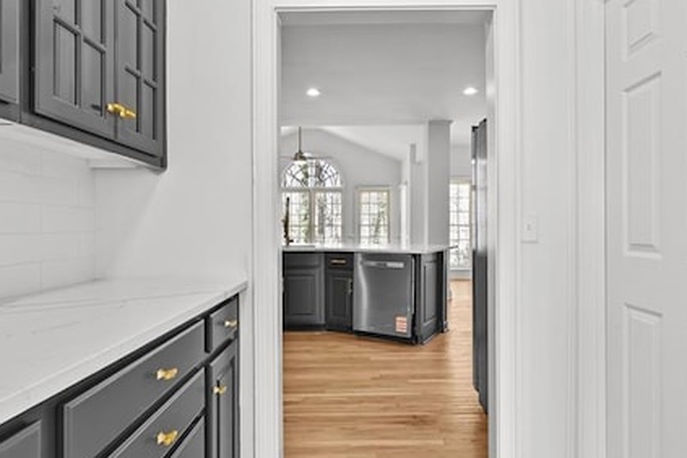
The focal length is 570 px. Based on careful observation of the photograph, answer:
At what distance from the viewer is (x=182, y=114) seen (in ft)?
7.77

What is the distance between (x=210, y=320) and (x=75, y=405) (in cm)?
88

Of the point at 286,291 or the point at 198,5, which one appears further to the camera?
the point at 286,291

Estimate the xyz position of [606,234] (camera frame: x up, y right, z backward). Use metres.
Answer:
(-0.02, 1.03, -2.21)

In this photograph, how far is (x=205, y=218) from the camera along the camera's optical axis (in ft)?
7.76

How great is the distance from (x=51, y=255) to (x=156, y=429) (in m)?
0.94

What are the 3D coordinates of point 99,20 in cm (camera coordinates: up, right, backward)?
(63, -73, -174)

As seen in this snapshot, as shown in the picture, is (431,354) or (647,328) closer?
(647,328)

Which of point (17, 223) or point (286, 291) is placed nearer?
point (17, 223)

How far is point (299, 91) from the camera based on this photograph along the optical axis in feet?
19.9

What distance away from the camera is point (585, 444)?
2261 millimetres

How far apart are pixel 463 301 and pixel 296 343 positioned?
3933mm

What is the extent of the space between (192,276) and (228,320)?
1.10ft

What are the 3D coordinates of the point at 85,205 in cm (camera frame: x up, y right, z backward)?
(9, -103, -230)

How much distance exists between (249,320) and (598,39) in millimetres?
1788

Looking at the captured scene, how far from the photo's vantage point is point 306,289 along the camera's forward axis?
20.4ft

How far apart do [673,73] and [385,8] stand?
1115 millimetres

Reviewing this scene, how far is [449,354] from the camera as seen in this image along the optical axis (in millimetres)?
5033

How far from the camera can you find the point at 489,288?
2.50 meters

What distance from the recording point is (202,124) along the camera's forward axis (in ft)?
7.76

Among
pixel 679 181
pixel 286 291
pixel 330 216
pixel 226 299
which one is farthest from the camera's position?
pixel 330 216

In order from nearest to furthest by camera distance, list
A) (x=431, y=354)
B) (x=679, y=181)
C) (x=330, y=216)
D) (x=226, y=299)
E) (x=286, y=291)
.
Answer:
1. (x=679, y=181)
2. (x=226, y=299)
3. (x=431, y=354)
4. (x=286, y=291)
5. (x=330, y=216)

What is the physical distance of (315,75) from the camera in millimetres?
5439
